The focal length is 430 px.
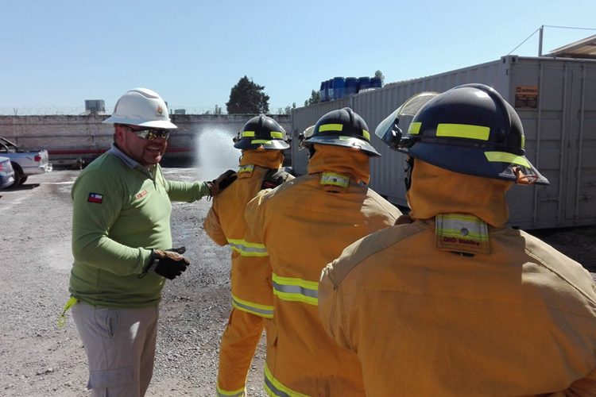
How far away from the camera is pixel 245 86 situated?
190ft

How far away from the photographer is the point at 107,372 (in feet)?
7.13

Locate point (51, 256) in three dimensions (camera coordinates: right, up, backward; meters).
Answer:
(-4.07, -0.95, -7.09)

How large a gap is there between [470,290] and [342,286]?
1.08 feet

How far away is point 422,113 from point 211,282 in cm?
483

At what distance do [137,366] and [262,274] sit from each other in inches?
34.4

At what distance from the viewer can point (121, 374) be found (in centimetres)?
220

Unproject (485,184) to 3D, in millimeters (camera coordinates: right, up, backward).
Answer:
(470, 35, -1080)

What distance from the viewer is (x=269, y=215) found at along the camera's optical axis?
6.63 ft

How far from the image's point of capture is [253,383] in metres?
3.44

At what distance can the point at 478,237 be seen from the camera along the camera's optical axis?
1051mm

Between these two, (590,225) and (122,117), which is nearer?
(122,117)

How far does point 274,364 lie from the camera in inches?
78.5

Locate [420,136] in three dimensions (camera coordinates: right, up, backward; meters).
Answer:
(0.34, 0.17, -1.19)

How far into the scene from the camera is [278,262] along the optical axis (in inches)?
77.5

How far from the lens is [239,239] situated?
2.94 metres

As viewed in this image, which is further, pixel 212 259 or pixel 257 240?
pixel 212 259

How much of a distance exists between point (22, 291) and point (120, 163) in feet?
14.3

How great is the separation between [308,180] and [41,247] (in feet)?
23.9

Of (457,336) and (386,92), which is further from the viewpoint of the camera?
(386,92)

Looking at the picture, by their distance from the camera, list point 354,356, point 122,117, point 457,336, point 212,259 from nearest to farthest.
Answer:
1. point 457,336
2. point 354,356
3. point 122,117
4. point 212,259

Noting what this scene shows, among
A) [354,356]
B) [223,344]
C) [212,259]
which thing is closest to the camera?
[354,356]

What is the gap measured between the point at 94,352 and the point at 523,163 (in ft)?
6.99
